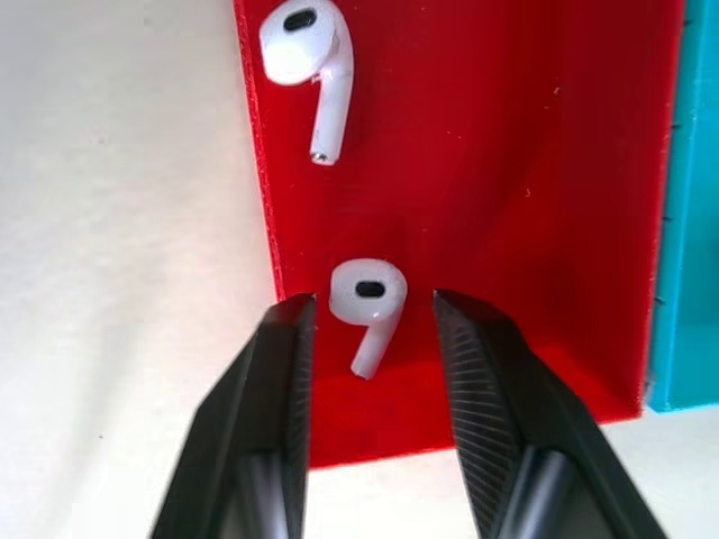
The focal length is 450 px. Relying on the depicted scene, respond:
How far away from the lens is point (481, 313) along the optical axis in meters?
0.081

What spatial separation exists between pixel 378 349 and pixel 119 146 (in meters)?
0.088

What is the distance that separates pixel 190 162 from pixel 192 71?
23mm

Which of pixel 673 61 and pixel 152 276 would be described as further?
pixel 152 276

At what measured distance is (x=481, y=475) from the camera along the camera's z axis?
70mm

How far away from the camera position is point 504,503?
6.2 cm

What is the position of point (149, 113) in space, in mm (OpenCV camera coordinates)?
(-54, -41, 116)

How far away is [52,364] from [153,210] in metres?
0.059

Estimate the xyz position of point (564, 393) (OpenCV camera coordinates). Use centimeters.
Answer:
(3.1, 1.8, 6.4)

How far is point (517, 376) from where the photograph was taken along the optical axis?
0.066 metres

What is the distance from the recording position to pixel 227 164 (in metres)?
0.119

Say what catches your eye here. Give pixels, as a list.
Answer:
- red tray (528,168)

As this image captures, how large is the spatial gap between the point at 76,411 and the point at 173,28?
0.117 meters

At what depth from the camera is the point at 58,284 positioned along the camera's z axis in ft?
0.417

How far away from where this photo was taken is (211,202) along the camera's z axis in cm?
12.2

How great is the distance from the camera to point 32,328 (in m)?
0.130
